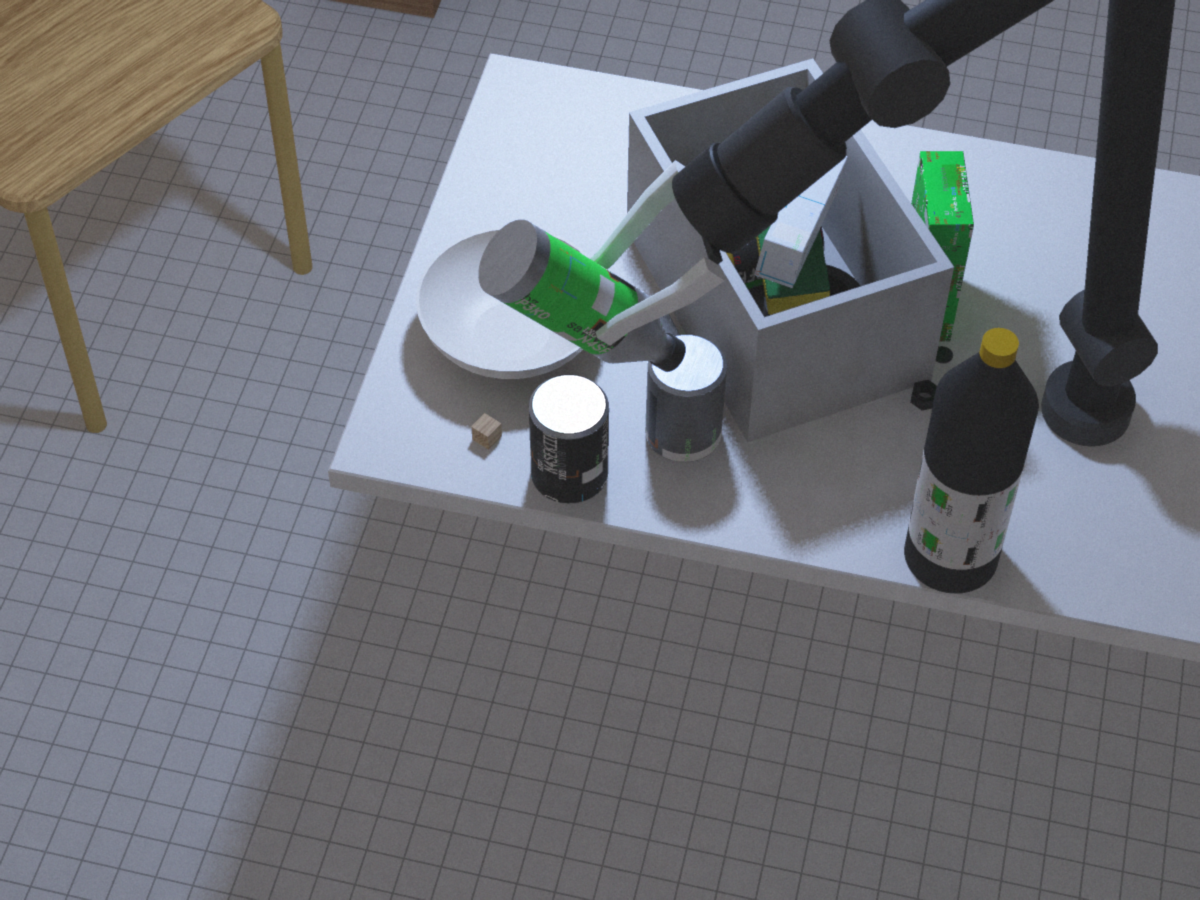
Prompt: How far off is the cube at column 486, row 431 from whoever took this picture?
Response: 216cm from the camera.

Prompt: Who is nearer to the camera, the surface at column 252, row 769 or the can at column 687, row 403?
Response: Looks like the can at column 687, row 403.

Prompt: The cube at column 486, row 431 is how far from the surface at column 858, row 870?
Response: roughly 81cm

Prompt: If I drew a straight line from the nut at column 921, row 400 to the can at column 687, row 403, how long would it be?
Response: I'd say 26cm.

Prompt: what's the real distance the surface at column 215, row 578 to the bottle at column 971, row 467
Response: The distance is about 126cm.

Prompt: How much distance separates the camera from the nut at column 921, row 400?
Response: Maybe 219cm.

